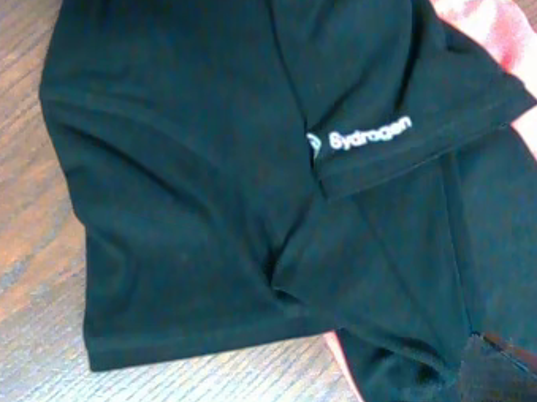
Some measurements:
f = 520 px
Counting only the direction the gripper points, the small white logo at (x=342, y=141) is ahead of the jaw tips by 21.5 centimeters.
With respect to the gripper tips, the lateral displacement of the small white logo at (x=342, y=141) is 8.1 centimeters to the right.
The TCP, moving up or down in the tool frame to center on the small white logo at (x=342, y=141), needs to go 2.9 centimeters down.
